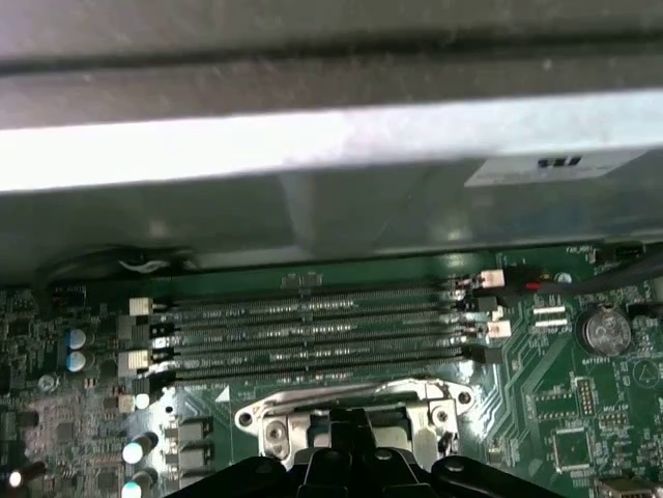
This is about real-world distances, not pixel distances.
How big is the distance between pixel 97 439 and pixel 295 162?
0.605 ft

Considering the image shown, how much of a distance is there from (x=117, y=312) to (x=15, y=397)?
0.05m

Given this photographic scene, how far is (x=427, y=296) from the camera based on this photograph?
180 mm

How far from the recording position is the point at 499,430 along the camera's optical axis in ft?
0.57

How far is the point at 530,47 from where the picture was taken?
3.6 cm

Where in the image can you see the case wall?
[333, 135]

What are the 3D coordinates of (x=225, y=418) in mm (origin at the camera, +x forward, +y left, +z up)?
(172, 45, -69)

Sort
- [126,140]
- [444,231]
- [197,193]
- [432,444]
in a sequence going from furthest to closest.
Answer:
[432,444] → [444,231] → [197,193] → [126,140]

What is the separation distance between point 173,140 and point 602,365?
208 millimetres

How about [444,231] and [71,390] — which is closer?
[444,231]

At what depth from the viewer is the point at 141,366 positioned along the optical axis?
0.16 metres

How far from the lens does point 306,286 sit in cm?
18.0

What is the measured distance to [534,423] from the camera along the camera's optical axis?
0.18 meters

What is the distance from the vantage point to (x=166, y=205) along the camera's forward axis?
0.10 metres

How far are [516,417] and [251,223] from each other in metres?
0.14

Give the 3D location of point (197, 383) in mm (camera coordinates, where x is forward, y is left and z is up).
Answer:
(173, 57, -55)

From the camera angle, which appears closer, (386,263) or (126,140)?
(126,140)

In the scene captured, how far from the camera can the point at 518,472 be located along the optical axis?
0.17 m
